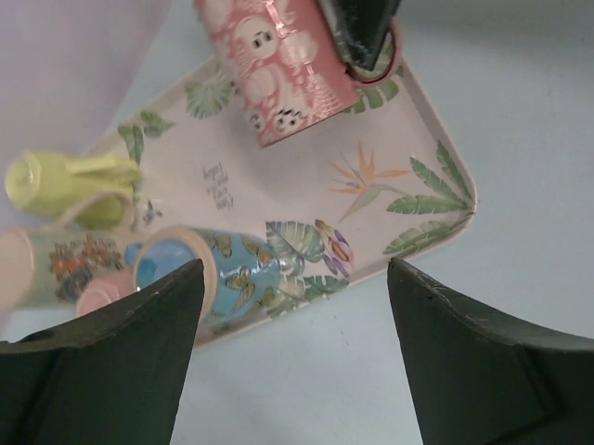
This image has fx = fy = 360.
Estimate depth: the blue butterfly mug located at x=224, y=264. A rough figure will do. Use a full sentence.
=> Judging by eye, the blue butterfly mug located at x=224, y=264 is 28 cm from the camera.
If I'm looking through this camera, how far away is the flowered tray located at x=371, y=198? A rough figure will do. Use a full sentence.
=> Relative to the camera, the flowered tray located at x=371, y=198 sits at a depth of 34 cm.
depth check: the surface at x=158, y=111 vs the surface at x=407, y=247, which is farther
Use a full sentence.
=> Between the surface at x=158, y=111 and the surface at x=407, y=247, the more distant from the lens is the surface at x=158, y=111.
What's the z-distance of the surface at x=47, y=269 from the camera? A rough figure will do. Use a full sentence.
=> From the lens, the surface at x=47, y=269 is about 32 cm away.
